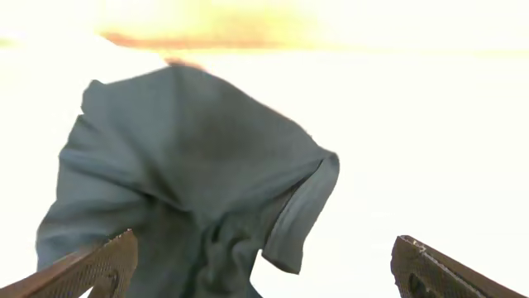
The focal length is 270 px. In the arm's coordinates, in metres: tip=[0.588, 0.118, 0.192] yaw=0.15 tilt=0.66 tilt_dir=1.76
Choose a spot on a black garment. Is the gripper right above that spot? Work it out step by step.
Black garment: at (192, 169)
Going straight down, the gripper lands at: (267, 226)
Error right in the image ≈ -0.055 m
Error up in the image ≈ 0.039 m
Image right, in the arm's axes = (cos(yaw), sin(yaw)) = (cos(0.15), sin(0.15)) = (0.989, 0.149)
Image up, in the arm's axes = (-sin(yaw), cos(yaw)) = (-0.149, 0.989)
Move = error right × image right + error up × image up = -0.055 × (0.989, 0.149) + 0.039 × (-0.149, 0.989) = (-0.060, 0.030) m
New position = tip + move = (0.588, 0.118) + (-0.060, 0.030) = (0.528, 0.148) m
Length of the move = √((-0.060)² + 0.030²) = 0.067 m
Lined up (within 0.02 m)? 0.067 ≥ 0.02, so no
